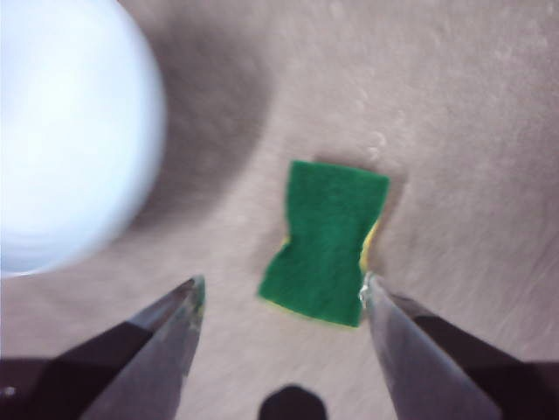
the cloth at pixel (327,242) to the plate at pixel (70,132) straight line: 239 mm.
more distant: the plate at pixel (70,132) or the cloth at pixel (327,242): The plate.
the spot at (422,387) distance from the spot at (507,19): 304 mm.
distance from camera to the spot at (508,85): 283 mm.
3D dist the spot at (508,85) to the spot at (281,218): 189 mm.
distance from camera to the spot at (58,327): 313 mm.
